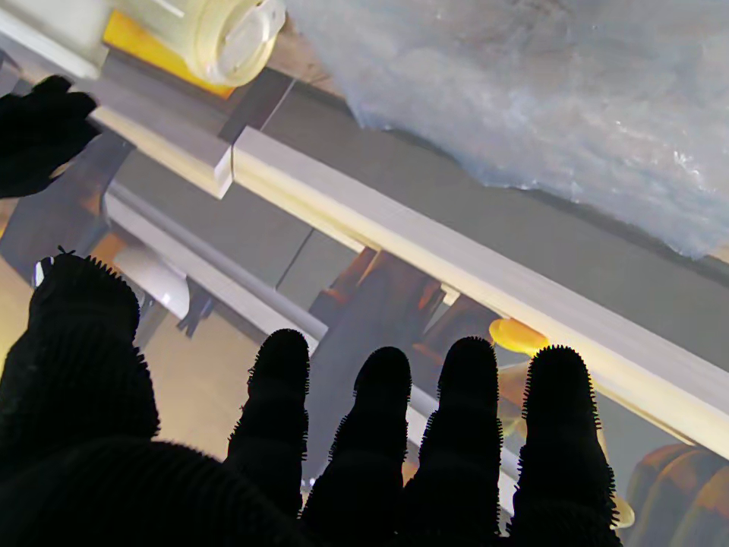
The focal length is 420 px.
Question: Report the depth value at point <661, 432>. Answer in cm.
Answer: 35.2

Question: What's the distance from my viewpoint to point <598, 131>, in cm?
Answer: 28.7

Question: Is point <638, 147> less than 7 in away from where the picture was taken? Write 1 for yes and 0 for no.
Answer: 0

